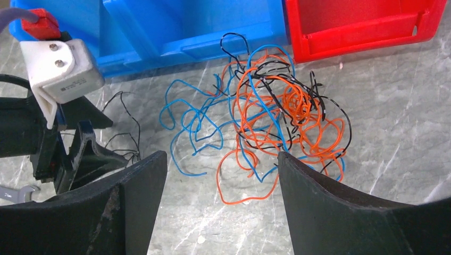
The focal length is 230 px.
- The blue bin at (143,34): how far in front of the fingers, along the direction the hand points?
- 14.6 centimeters
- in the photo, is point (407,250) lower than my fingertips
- yes
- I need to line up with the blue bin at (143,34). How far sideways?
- left by 8.5 centimeters
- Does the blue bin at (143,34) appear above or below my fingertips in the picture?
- above
